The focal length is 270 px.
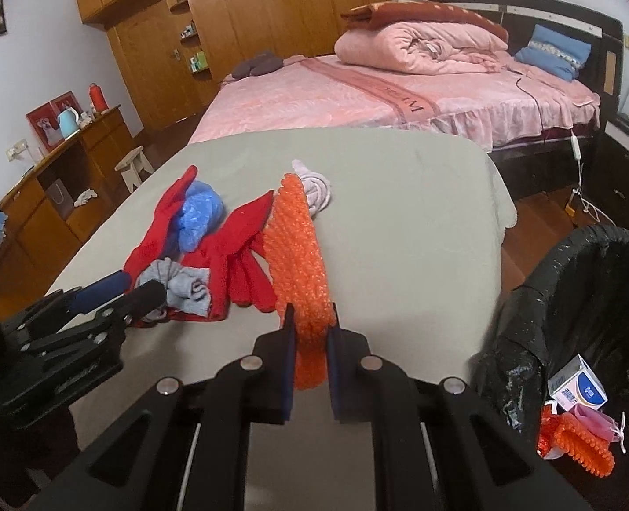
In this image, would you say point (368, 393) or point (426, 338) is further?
point (426, 338)

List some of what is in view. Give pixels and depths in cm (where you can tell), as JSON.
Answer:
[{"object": "grey table", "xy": [397, 231], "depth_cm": 22.5}, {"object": "orange foam net sleeve", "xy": [296, 257]}, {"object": "wooden cabinet", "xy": [47, 232]}, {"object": "small white box", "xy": [578, 389]}, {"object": "black liner", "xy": [594, 292]}, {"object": "small stool", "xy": [133, 169], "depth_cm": 160.4}]

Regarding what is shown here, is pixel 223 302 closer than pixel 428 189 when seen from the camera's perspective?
Yes

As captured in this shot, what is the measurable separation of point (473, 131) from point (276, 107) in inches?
24.33

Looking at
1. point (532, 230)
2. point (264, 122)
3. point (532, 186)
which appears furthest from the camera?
point (532, 186)

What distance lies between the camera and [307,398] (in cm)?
14.7

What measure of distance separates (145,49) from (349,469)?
13.501 feet

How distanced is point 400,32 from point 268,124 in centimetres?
64.7

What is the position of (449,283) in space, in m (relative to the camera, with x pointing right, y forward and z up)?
(0.099, 0.180, -0.021)

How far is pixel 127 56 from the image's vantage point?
2159 mm

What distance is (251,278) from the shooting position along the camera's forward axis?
208 millimetres

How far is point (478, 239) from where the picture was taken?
0.664 ft

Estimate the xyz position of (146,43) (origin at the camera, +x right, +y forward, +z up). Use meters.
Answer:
(-2.173, 2.130, 2.716)

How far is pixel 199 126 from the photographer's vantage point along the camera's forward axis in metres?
0.807

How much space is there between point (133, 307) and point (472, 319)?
216 mm

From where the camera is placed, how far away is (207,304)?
19.2 centimetres

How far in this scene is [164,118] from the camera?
9.736 feet

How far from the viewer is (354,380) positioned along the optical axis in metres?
0.074
